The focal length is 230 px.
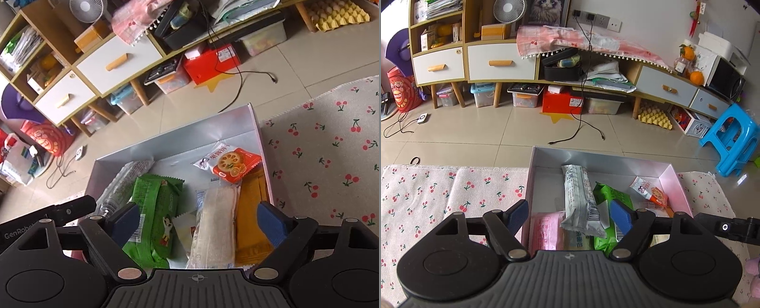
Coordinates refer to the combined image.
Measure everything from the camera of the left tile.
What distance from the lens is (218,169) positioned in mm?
247

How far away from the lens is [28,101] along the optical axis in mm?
1078

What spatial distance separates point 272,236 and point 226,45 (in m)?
0.910

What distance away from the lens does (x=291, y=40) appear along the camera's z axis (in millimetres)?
858

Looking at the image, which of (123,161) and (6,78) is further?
(6,78)

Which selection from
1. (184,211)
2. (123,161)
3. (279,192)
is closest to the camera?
(279,192)

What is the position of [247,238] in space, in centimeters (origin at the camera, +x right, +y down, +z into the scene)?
(5.1, 7.5, 19.4)

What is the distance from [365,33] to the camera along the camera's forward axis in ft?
2.163

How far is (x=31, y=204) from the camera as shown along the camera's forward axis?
134.2 centimetres

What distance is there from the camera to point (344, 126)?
0.216 meters

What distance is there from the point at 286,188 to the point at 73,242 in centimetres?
20.0

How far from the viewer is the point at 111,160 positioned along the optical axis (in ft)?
1.109

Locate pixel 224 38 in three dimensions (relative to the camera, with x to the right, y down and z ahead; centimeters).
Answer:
(13.6, -46.0, 83.8)

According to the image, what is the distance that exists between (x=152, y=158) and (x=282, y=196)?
0.188 m

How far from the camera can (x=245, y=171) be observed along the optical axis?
9.26 inches

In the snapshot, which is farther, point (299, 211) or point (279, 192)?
point (279, 192)

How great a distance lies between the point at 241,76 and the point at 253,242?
2.676 ft
